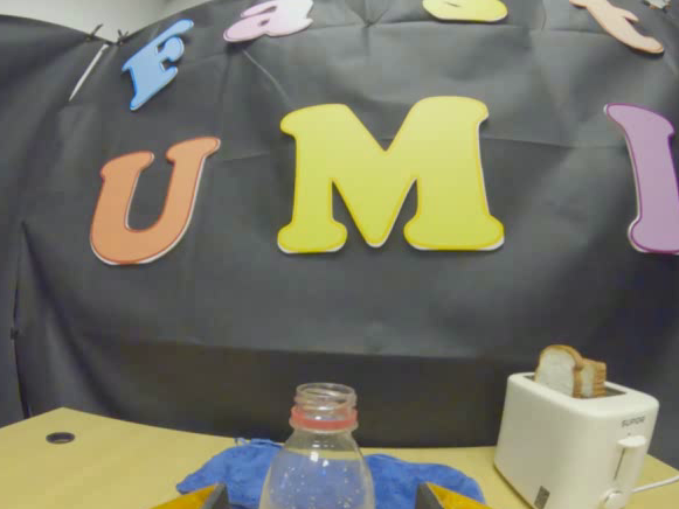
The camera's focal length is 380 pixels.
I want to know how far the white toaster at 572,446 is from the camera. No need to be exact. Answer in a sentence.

Seen from the camera, the white toaster at 572,446 lies at a depth of 284mm.

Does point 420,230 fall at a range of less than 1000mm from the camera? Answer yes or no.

Yes.

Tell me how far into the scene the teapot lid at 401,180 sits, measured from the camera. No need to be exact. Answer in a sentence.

I can't find the teapot lid in this picture.

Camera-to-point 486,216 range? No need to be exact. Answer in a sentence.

From the viewpoint of this photo, point 486,216 is 544mm away.

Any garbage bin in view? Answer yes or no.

No.

